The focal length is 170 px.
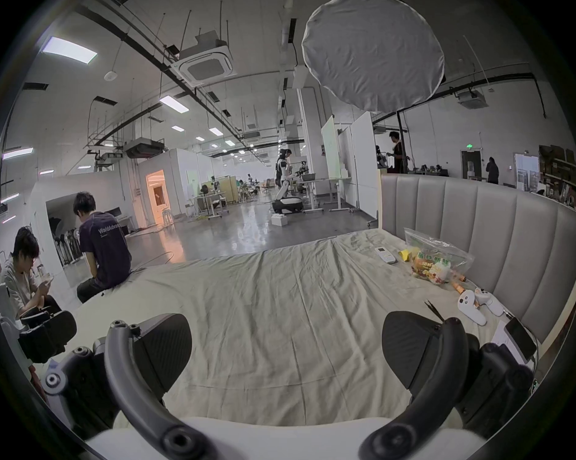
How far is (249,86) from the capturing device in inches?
195.96

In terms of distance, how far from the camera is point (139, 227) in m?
5.346

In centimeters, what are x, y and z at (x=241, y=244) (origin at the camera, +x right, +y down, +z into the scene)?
(-74.0, 22.2, 268.3)

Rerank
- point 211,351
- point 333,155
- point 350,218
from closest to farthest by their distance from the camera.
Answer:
point 211,351 < point 350,218 < point 333,155

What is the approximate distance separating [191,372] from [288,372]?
0.247 meters

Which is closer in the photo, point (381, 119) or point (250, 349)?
point (250, 349)

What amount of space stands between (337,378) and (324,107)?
6.671 meters

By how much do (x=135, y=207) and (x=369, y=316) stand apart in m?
8.004

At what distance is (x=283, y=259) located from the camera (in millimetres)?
874

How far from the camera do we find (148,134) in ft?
15.529

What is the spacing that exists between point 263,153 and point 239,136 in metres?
1.488

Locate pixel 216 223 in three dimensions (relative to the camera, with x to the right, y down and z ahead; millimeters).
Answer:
(-1919, -176, 4456)

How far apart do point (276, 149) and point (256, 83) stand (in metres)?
2.827

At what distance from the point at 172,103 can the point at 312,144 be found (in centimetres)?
434.6

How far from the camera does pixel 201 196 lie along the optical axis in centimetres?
560.0

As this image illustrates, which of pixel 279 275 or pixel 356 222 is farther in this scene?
pixel 356 222

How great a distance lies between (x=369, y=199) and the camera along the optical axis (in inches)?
110.52

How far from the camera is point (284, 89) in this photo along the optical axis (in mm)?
5162

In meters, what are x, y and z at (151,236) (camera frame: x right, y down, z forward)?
(-4.215, 0.200, 4.328)

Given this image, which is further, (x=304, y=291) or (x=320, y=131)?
(x=320, y=131)

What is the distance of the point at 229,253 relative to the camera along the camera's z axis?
2390 millimetres

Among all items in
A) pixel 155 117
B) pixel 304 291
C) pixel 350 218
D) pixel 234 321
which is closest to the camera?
pixel 234 321

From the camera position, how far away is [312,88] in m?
4.748
